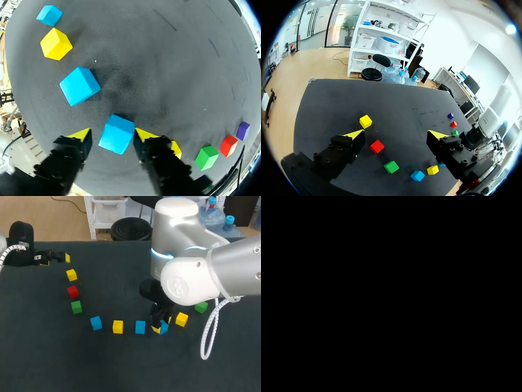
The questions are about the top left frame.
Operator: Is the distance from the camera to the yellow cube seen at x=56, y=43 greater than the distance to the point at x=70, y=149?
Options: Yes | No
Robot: Yes
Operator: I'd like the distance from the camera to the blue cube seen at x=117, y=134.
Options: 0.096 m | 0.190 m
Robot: 0.096 m
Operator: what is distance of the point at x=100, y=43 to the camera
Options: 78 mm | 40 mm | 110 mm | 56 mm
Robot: 110 mm
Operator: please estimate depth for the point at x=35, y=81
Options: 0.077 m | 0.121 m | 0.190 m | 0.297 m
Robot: 0.121 m
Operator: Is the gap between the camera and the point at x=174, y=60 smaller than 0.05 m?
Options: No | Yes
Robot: No
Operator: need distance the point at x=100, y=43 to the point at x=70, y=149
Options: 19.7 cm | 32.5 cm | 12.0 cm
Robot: 12.0 cm
